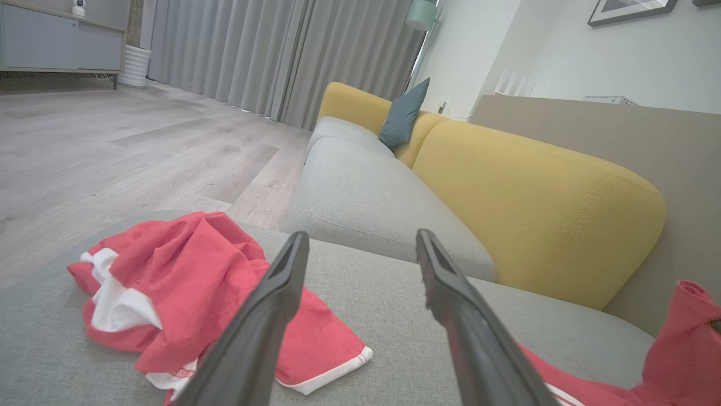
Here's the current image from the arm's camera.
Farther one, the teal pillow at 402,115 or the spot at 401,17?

It would be the spot at 401,17.

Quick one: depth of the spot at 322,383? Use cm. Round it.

The camera is 22cm from the spot at 322,383.

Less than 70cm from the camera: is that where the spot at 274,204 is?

No

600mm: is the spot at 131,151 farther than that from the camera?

Yes

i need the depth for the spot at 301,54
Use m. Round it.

That's 3.29m.

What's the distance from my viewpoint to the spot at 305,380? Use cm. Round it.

I'd estimate 22cm.

